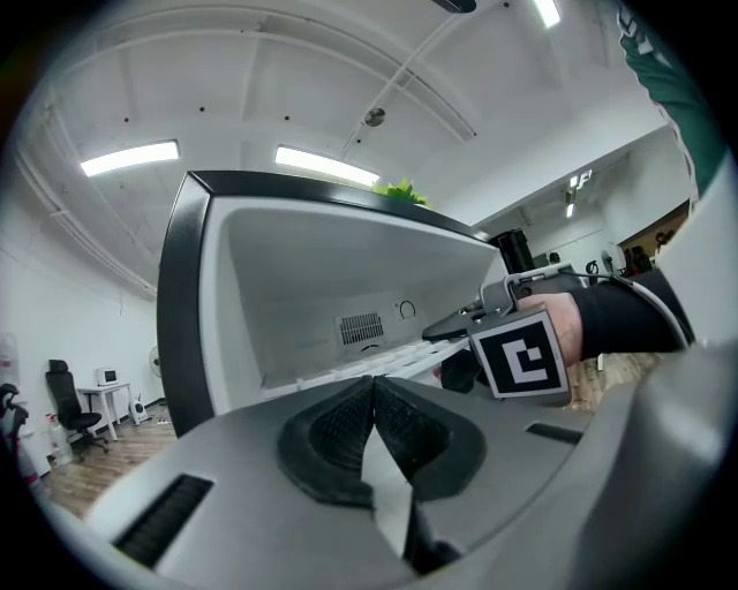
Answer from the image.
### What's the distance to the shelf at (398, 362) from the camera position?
about 6.3 in

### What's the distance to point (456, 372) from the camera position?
about 6.1 in

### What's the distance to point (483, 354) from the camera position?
about 4.0 in

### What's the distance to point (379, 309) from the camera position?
about 13.8 in

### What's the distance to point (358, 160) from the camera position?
about 94.1 in

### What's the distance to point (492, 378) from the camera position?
about 3.9 in

